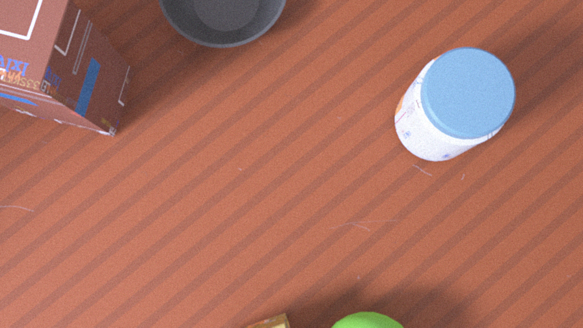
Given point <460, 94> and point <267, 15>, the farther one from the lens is point <267, 15>.
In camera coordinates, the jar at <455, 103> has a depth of 0.42 m.
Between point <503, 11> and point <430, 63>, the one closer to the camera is point <430, 63>.
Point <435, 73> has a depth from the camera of 0.43 m.
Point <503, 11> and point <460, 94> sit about 0.17 m from each other.
